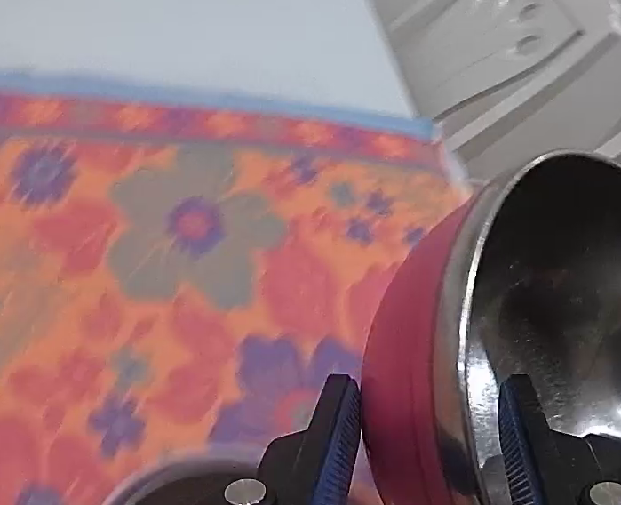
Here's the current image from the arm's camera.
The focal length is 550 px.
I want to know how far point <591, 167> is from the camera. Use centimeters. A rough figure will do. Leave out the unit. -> 13
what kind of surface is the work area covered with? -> It's covered with a bright orange and pink floral cloth with a blue edge.
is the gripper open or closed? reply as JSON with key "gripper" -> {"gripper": "open"}
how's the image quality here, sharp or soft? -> It's fairly soft, with the patterned cloth looking blurry and smeared.
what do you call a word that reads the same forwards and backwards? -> A palindrome
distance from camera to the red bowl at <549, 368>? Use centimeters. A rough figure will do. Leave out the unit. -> 16
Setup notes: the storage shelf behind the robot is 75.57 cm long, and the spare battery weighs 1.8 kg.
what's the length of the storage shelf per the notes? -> The storage shelf is 75.57 cm long.
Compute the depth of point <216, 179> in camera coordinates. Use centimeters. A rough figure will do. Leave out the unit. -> 39
